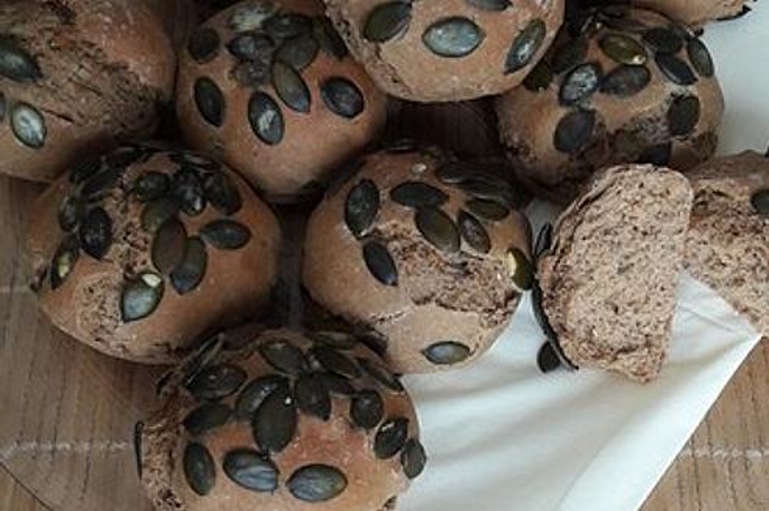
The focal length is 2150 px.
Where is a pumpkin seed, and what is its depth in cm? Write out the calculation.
Pixel: (275, 421)
Endpoints: (265, 452), (284, 387)
Size in the image = sqrt((284 - 265)**2 + (452 - 387)**2) = 68 px
True size ~ 1.7 cm
Distance from the camera = focal length * true size / size in the image = 2150 * 1.7 / 68 = 53.8 cm
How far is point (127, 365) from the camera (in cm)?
59.1
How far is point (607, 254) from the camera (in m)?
0.585
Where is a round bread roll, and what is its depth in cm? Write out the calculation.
Pixel: (279, 447)
Endpoints: (142, 472), (417, 422)
Size in the image = sqrt((417 - 142)**2 + (472 - 422)**2) = 280 px
True size ~ 7.1 cm
Distance from the camera = focal length * true size / size in the image = 2150 * 7.1 / 280 = 54.5 cm
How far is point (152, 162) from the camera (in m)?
0.580
